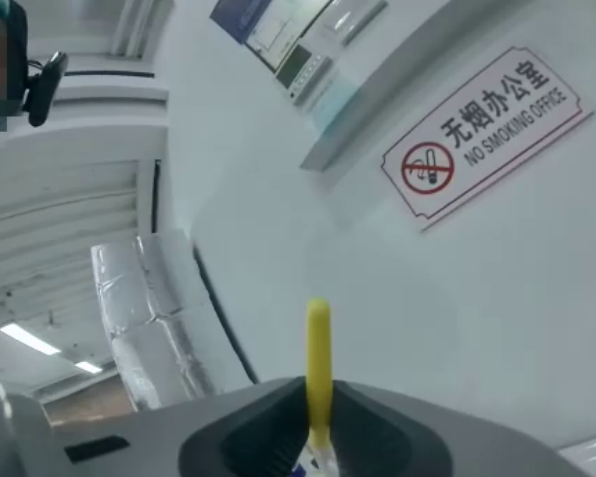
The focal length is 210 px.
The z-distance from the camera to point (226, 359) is 0.608 meters.
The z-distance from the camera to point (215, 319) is 0.681 meters.
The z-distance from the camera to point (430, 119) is 0.219 meters.
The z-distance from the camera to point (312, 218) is 0.373 meters.
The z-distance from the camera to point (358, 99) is 0.249 meters.
